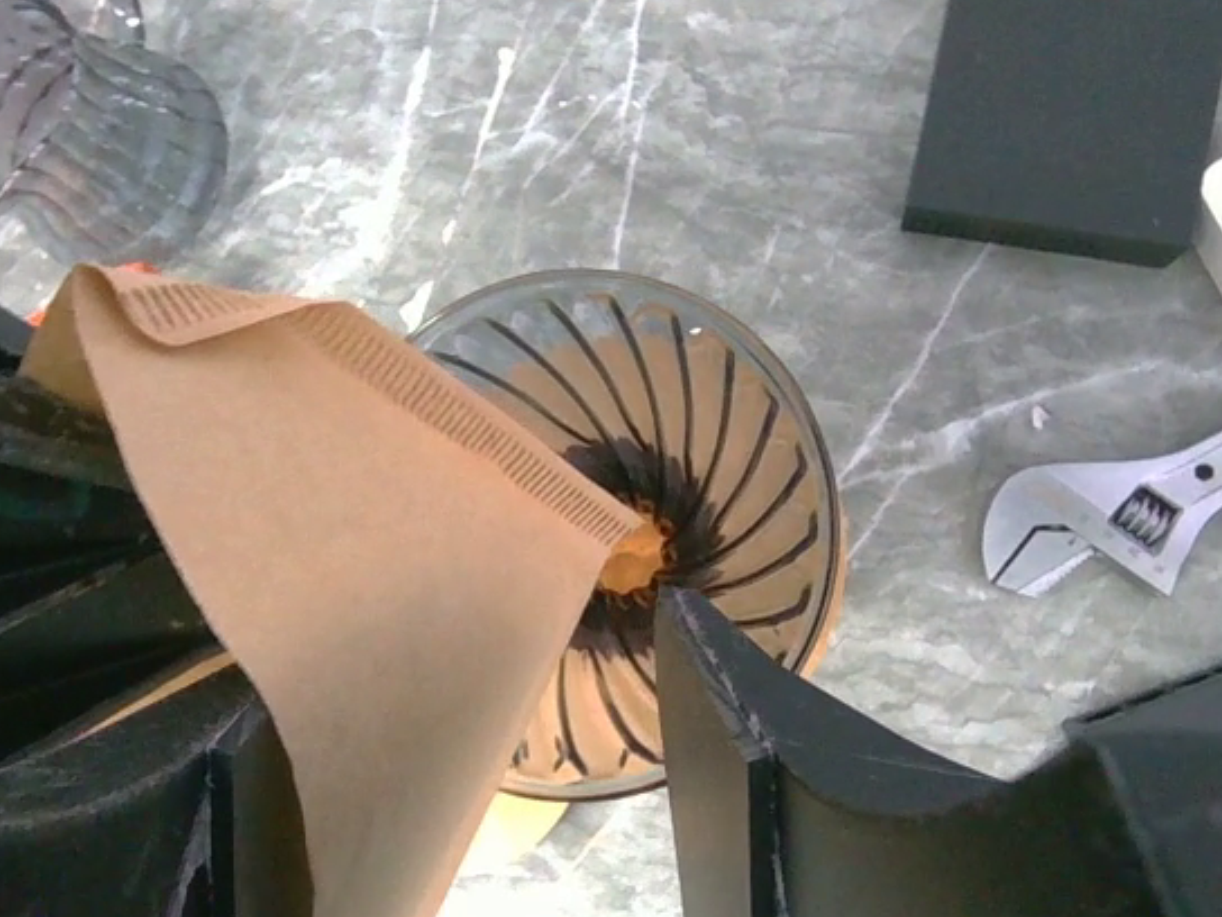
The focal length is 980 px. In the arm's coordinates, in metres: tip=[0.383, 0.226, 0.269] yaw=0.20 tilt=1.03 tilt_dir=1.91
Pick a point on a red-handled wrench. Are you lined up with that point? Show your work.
Red-handled wrench: at (1160, 500)
Spot straight below the gripper: (518, 605)
Offset right in the picture ~ 0.172 m
Offset up in the picture ~ 0.041 m
Picture right, in the arm's axes = (cos(yaw), sin(yaw)) = (cos(0.20), sin(0.20)) = (0.980, 0.199)
Picture up, in the arm's axes = (-sin(yaw), cos(yaw)) = (-0.199, 0.980)
Move = offset right * picture right + offset up * picture up = 0.172 * (0.980, 0.199) + 0.041 * (-0.199, 0.980) = (0.160, 0.074) m
New position = tip + move = (0.383, 0.226) + (0.160, 0.074) = (0.543, 0.300) m
Length of the move = sqrt(0.160**2 + 0.074**2) = 0.176 m
Lined up (within 0.02 m)? 0.176 >= 0.02, so no
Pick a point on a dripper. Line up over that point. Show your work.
Dripper: at (697, 500)
Spot straight below the gripper: (518, 605)
Offset right in the picture ~ 0.017 m
Offset up in the picture ~ 0.029 m
Picture right, in the arm's axes = (cos(yaw), sin(yaw)) = (cos(0.20), sin(0.20)) = (0.980, 0.199)
Picture up, in the arm's axes = (-sin(yaw), cos(yaw)) = (-0.199, 0.980)
Move = offset right * picture right + offset up * picture up = 0.017 * (0.980, 0.199) + 0.029 * (-0.199, 0.980) = (0.011, 0.032) m
New position = tip + move = (0.383, 0.226) + (0.011, 0.032) = (0.394, 0.258) m
Length of the move = sqrt(0.011**2 + 0.032**2) = 0.034 m
Lined up already (within 0.02 m)? 0.034 >= 0.02, so no
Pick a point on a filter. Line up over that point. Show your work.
Filter: at (353, 533)
Spot straight below the gripper: (518, 605)
Offset right in the picture ~ -0.014 m
Offset up in the picture ~ 0.009 m
Picture right, in the arm's axes = (cos(yaw), sin(yaw)) = (cos(0.20), sin(0.20)) = (0.980, 0.199)
Picture up, in the arm's axes = (-sin(yaw), cos(yaw)) = (-0.199, 0.980)
Move = offset right * picture right + offset up * picture up = -0.014 * (0.980, 0.199) + 0.009 * (-0.199, 0.980) = (-0.016, 0.006) m
New position = tip + move = (0.383, 0.226) + (-0.016, 0.006) = (0.367, 0.232) m
Length of the move = sqrt((-0.016)**2 + 0.006**2) = 0.017 m
Lined up already (within 0.02 m)? 0.017 < 0.02, so yes
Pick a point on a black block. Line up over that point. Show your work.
Black block: at (1070, 95)
Spot straight below the gripper: (518, 605)
Offset right in the picture ~ 0.148 m
Offset up in the picture ~ 0.192 m
Picture right, in the arm's axes = (cos(yaw), sin(yaw)) = (cos(0.20), sin(0.20)) = (0.980, 0.199)
Picture up, in the arm's axes = (-sin(yaw), cos(yaw)) = (-0.199, 0.980)
Move = offset right * picture right + offset up * picture up = 0.148 * (0.980, 0.199) + 0.192 * (-0.199, 0.980) = (0.107, 0.218) m
New position = tip + move = (0.383, 0.226) + (0.107, 0.218) = (0.490, 0.444) m
Length of the move = sqrt(0.107**2 + 0.218**2) = 0.243 m
Lined up already (within 0.02 m)? 0.243 >= 0.02, so no
